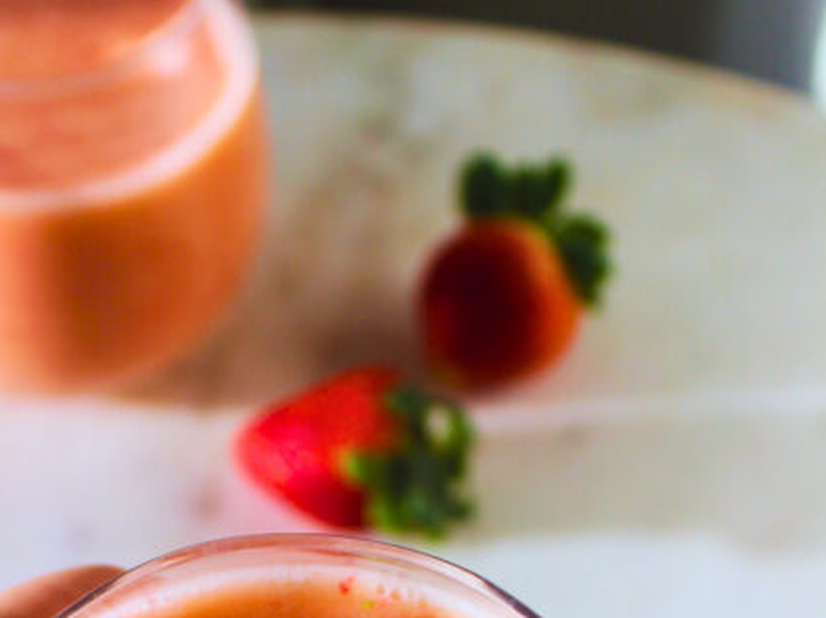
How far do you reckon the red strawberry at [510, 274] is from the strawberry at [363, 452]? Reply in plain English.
A straight line from the red strawberry at [510, 274] to the strawberry at [363, 452] would be 4.6 cm long.
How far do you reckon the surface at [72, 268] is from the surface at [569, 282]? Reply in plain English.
A straight line from the surface at [72, 268] to the surface at [569, 282] would be 9.8 cm long.
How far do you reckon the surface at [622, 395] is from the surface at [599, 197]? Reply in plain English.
A straight line from the surface at [622, 395] to the surface at [599, 197] would be 5.4 cm long.
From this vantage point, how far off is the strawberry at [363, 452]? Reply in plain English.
The depth of the strawberry at [363, 452] is 53.0 cm.
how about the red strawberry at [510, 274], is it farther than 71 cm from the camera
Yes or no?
No.
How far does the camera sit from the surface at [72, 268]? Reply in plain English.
From the lens, the surface at [72, 268] is about 52.1 cm away.
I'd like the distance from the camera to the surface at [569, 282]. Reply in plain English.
The surface at [569, 282] has a depth from the camera of 55.9 cm.
